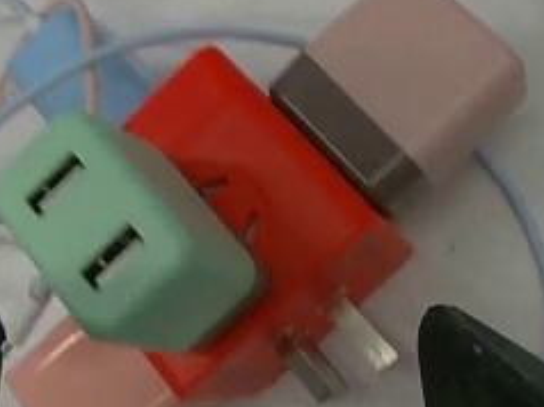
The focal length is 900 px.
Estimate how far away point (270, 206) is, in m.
0.194
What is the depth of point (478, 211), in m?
0.236
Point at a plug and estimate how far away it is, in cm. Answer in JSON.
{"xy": [124, 241], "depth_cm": 15.6}
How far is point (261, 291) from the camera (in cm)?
18.7
